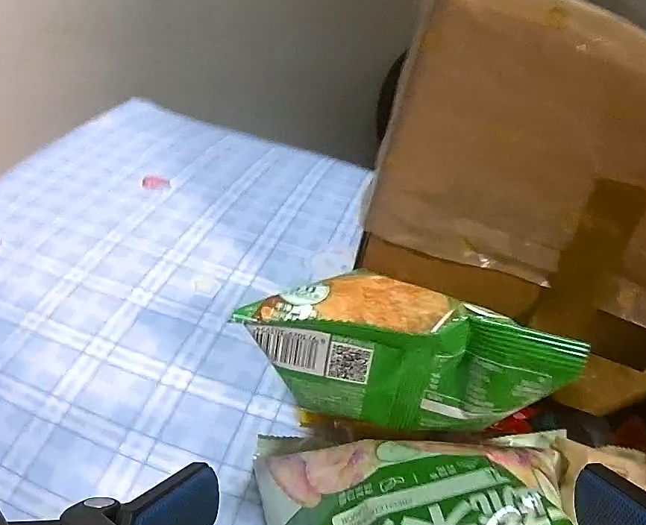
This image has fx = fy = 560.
Query: depth of the point at (448, 18)
Answer in millimetres. Just the number.
Result: 193
Query: What's the depth of the point at (337, 409) in this frame? Answer in millimetres. Just the number.
Result: 208
Query: How far apart are the point at (468, 71) and the point at (448, 18) in real space, point to point? Answer in millimetres. Just the number.
Result: 23
Query: Give me the depth of the point at (117, 168). Answer in millimetres. Just the number.
Result: 431
Query: Tell me the distance from the viewpoint to the point at (149, 16). Answer in millimetres. Just the number.
Result: 889
Query: For this image, determine the depth of the point at (195, 364). Answer in millimetres. Just the number.
Result: 274
